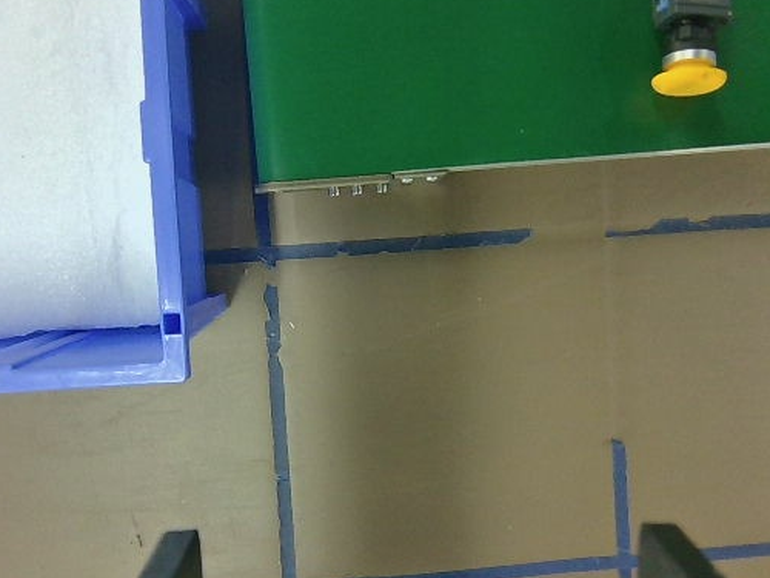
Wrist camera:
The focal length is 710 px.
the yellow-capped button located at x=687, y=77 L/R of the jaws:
right
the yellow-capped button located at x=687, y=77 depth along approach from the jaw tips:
26 centimetres
